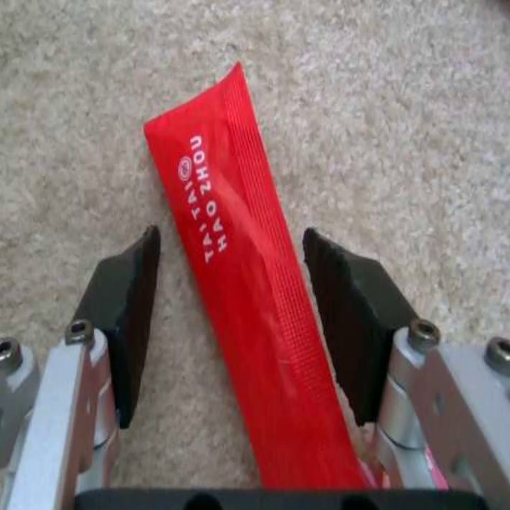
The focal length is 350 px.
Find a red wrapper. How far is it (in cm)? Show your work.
Position in the image: (250, 289)
Edges: (204, 306), (302, 275)
Span in the image = √((302 - 204)² + (306 - 275)²) = 103 px
True span ≈ 4.1 cm
Depth = focal length × true span / span in the image = 350 × 4.1 / 103 = 13.9 cm
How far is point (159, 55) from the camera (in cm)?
16.2
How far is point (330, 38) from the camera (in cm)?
18.2
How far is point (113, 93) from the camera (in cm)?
15.5
